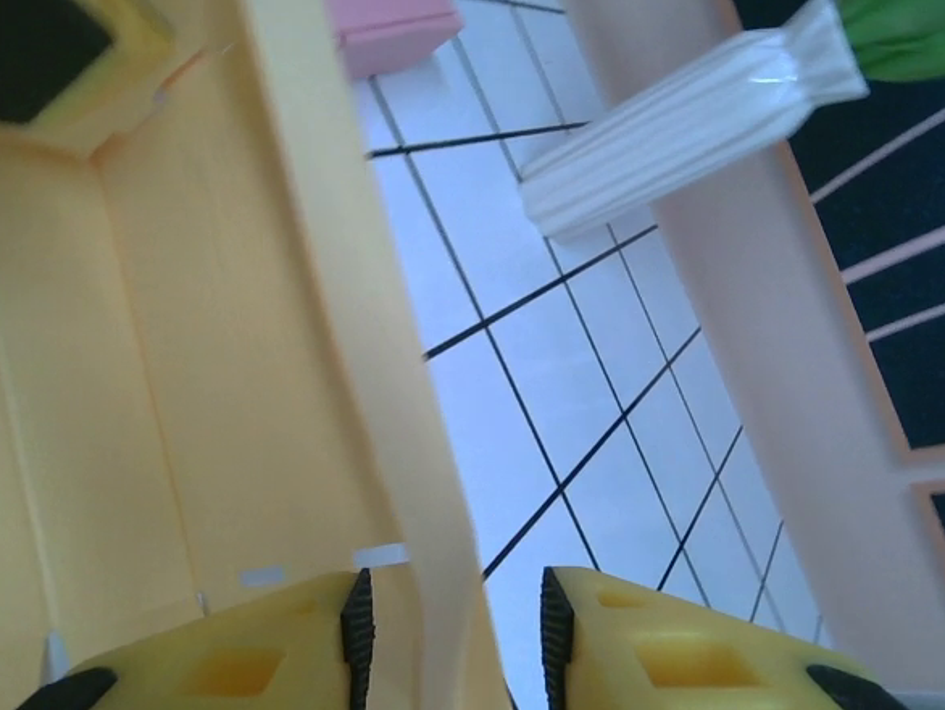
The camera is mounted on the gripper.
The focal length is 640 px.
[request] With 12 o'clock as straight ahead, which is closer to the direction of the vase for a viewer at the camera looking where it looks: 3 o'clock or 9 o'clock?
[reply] 3 o'clock
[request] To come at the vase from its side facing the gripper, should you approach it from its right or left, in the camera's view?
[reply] Left
